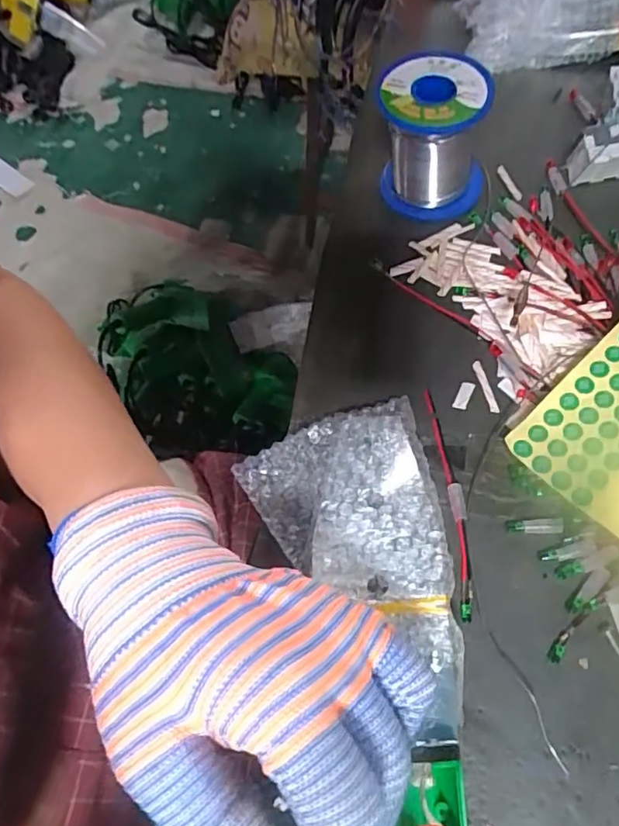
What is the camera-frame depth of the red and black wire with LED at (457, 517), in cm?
27.9
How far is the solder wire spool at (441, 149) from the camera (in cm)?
33.7
